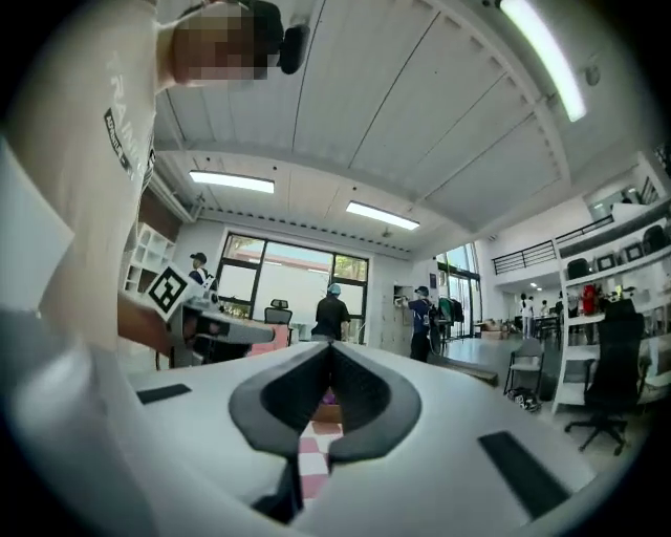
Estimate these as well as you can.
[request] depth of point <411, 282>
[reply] 4.09 m.
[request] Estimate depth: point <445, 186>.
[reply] 1.83 m.
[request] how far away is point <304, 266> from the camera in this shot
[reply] 3.65 m.
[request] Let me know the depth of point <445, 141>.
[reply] 1.23 m.
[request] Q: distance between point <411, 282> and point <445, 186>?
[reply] 2.83 m.
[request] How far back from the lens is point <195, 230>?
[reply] 2.89 m.
